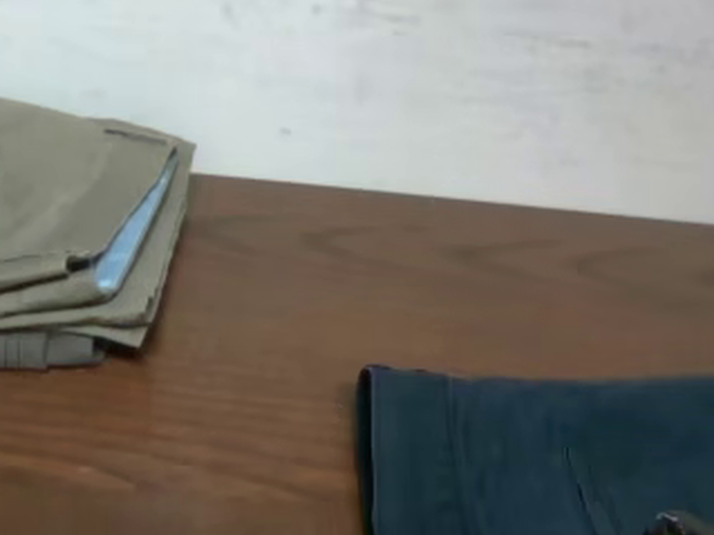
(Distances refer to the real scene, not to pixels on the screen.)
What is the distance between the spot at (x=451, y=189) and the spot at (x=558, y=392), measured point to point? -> about 268 millimeters
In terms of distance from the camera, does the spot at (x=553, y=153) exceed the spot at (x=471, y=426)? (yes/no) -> yes
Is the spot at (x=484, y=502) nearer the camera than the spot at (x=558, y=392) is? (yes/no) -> yes
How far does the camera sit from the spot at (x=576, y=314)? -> about 495 millimeters
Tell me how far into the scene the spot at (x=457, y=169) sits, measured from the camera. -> about 618 millimeters
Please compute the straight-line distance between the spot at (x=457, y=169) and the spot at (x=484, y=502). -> about 355 millimeters
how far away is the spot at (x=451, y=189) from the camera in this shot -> about 627 millimeters
